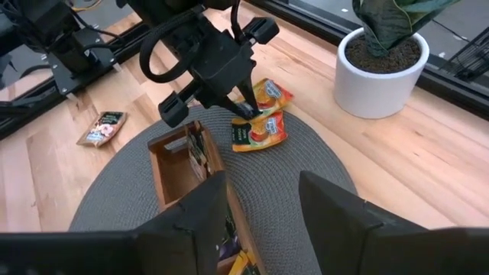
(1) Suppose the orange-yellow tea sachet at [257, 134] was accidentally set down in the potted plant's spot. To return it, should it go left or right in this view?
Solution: left
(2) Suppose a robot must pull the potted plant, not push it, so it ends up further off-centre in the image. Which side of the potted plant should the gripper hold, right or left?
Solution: right
